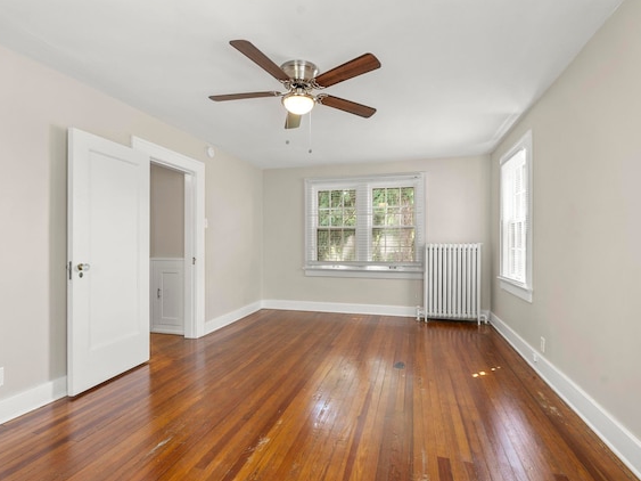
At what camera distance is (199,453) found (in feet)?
6.22

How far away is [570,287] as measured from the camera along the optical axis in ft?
7.80

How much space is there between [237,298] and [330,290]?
4.95 ft

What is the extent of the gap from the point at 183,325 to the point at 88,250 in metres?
1.86

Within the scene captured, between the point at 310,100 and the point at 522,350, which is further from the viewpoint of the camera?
the point at 522,350

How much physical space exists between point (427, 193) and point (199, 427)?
431cm

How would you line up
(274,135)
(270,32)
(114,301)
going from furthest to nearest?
(274,135)
(114,301)
(270,32)

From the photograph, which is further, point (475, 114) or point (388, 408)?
point (475, 114)

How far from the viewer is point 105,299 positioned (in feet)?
9.53

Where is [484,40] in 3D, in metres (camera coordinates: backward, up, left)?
(-2.09, 1.27, -1.05)

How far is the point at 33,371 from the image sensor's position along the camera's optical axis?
97.1 inches

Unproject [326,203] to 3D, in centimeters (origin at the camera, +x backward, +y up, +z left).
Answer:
(-569, 63, -10)

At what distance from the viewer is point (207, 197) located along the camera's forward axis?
440 centimetres

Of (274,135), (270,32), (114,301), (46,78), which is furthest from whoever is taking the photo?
(274,135)

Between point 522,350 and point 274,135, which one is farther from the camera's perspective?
point 274,135

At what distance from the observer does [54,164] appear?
2605mm

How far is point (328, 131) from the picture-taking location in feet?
12.8

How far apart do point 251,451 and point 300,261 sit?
3957 millimetres

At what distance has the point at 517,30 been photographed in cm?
199

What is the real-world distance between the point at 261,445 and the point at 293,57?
2485 millimetres

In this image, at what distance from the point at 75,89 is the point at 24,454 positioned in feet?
8.38

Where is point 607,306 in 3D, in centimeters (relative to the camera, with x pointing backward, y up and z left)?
(-193, -39, -170)

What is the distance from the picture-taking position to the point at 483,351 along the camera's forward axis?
3.54 m
